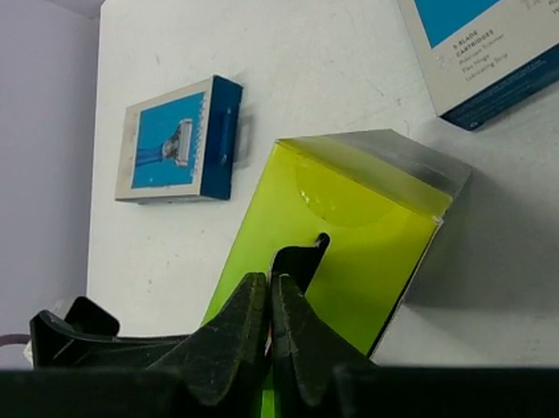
Q: How far is the surface at x=84, y=103 from where the picture was taken?
A: About 32.8 in.
Q: The surface at x=56, y=44 is how far from the surface at x=4, y=188?
A: About 10.1 in.
Q: The surface at x=56, y=44 is how far from the camera?
A: About 32.4 in.
Q: What's the distance from my viewpoint to the surface at x=359, y=254?
A: About 5.7 in.
Q: How far is the surface at x=142, y=166 from where the picture was taken?
A: About 22.5 in.
Q: How far apart, point to point, are the surface at x=11, y=389 and the surface at x=203, y=183?
A: About 17.5 in.
